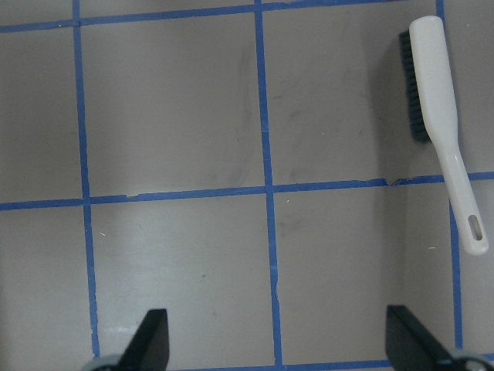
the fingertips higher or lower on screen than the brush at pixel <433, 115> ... lower
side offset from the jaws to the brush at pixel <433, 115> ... right: 20.1 centimetres
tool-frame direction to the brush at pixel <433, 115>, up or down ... up
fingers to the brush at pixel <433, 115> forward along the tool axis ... 26.4 centimetres
